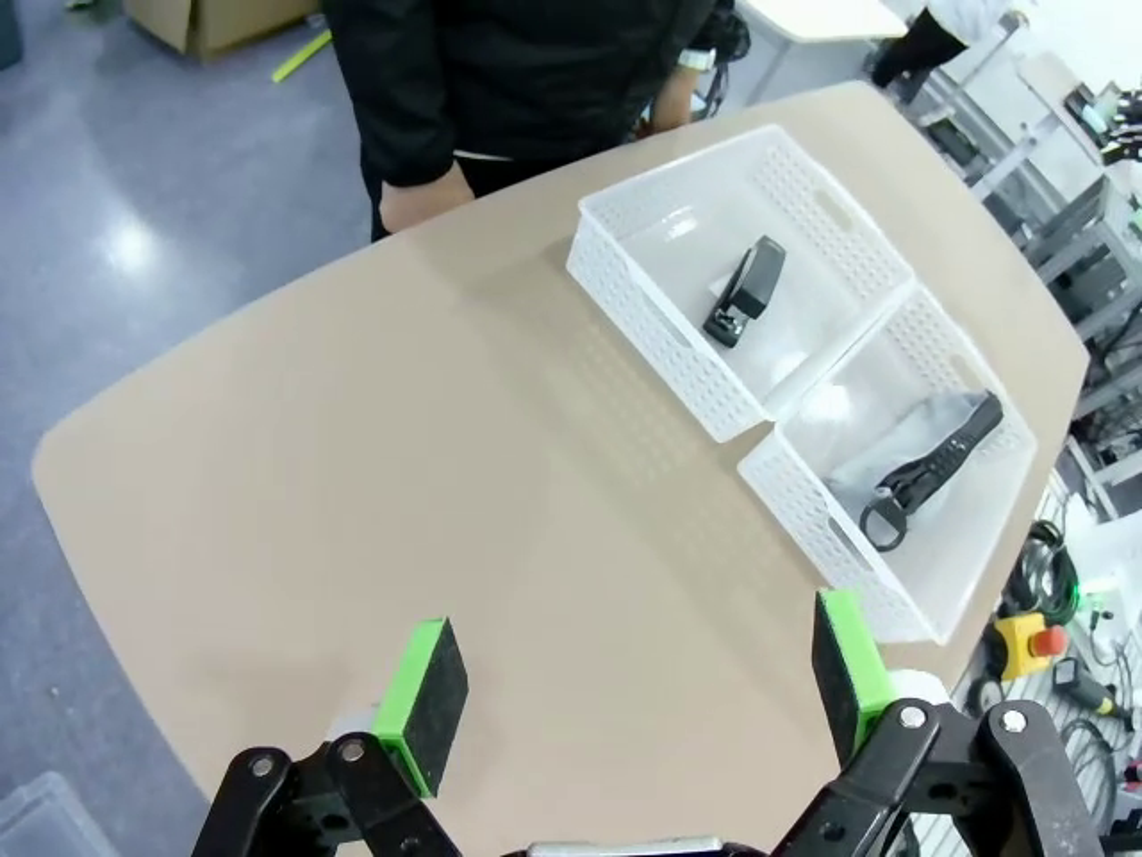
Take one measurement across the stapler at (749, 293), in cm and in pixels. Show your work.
True size: about 3.9 cm
Edges: (728, 281), (768, 305)
Size in the image = sqrt((768 - 728)^2 + (305 - 281)^2) = 47 px
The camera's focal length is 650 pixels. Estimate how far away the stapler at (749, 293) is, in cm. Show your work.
Depth = focal length * true size / size in the image = 650 * 3.9 / 47 = 53.9 cm
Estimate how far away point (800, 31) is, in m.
0.894
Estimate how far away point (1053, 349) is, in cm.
77.3
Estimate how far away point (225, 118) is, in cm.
157.1
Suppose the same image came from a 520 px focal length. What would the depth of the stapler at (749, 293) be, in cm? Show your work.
Depth = focal length * true size / size in the image = 520 * 3.9 / 47 = 43.1 cm
